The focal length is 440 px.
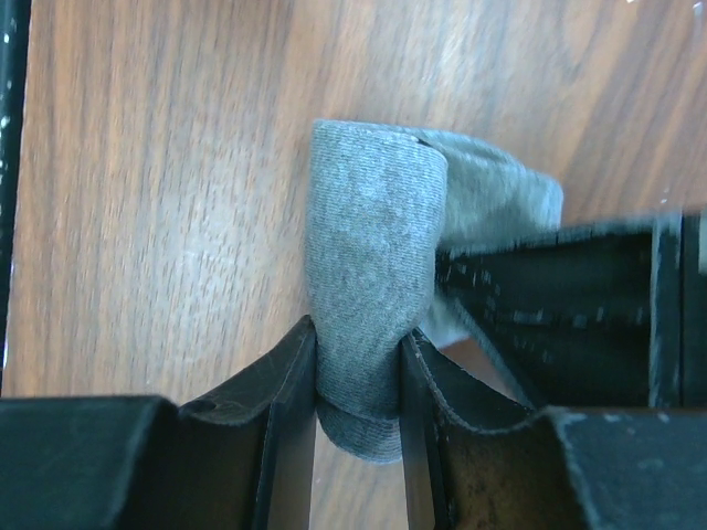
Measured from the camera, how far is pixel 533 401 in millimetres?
117

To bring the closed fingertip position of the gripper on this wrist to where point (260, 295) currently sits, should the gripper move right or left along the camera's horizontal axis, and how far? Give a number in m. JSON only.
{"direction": "left", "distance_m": 0.038}

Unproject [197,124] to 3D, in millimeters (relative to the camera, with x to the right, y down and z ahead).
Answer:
(-58, -51, 151)

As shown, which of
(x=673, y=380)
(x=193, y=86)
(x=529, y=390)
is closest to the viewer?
(x=673, y=380)

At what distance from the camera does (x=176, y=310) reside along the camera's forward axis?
16.6cm

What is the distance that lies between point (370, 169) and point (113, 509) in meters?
0.103

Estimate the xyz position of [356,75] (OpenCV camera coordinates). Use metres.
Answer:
(-0.002, -0.069, 0.152)

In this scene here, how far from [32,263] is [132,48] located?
0.085m

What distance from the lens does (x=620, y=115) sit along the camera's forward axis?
0.163 m

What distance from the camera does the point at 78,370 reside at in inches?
6.61

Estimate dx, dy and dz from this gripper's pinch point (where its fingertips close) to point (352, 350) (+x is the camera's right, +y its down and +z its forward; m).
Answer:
(-0.001, 0.004, -0.026)

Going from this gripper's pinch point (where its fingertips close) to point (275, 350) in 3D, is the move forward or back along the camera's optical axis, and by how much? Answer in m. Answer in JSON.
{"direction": "back", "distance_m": 0.041}

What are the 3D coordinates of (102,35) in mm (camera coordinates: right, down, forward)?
(-86, -78, 141)

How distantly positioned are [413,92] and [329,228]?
0.216ft

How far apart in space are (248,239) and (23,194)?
7.9cm

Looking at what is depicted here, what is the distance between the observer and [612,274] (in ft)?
0.344

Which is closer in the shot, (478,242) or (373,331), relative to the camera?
(373,331)

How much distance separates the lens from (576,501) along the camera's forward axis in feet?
0.098

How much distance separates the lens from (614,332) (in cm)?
10.2

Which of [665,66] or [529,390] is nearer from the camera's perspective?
[529,390]

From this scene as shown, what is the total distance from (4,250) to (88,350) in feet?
0.151

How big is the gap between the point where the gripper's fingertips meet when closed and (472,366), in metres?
0.062

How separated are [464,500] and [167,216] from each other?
0.140m

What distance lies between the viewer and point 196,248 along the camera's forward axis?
161mm

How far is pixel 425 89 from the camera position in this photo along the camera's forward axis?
15.5 centimetres

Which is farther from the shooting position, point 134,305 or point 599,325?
point 134,305

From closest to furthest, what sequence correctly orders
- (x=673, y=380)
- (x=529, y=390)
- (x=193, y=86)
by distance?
1. (x=673, y=380)
2. (x=529, y=390)
3. (x=193, y=86)
